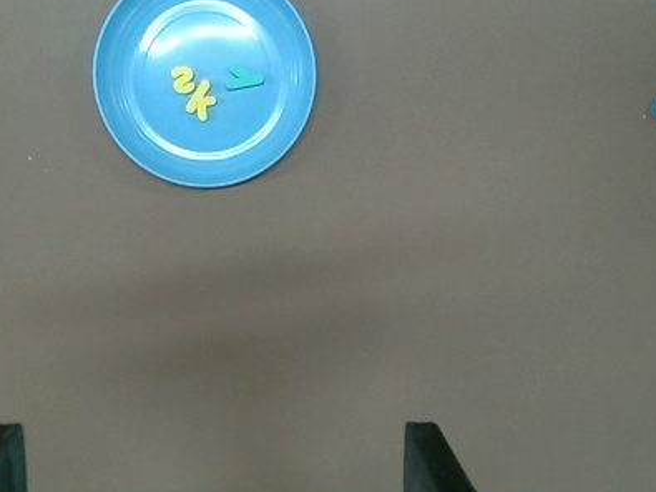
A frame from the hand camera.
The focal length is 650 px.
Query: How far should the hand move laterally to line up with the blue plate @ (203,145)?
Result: 4.1 centimeters to the left.
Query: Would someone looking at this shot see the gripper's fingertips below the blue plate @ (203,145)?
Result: Yes.
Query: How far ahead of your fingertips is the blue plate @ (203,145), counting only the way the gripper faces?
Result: ~44.1 centimeters.
